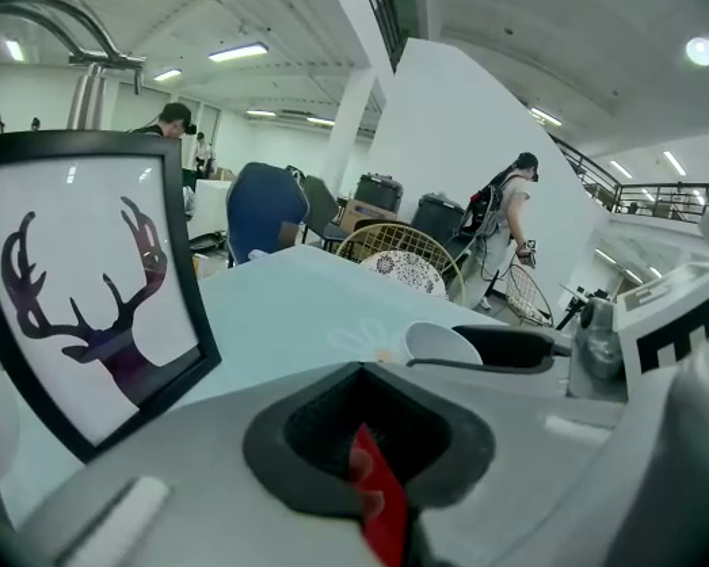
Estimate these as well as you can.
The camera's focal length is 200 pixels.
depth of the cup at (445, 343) Its depth is about 0.18 m.
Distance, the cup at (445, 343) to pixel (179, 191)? 0.25 m or so.
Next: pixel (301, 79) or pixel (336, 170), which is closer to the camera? That would be pixel (336, 170).
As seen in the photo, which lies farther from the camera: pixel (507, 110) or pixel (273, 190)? Pixel (507, 110) is farther.
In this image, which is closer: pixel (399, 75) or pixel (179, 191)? That's pixel (179, 191).
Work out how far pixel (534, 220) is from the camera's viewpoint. Close to 2.28 m.
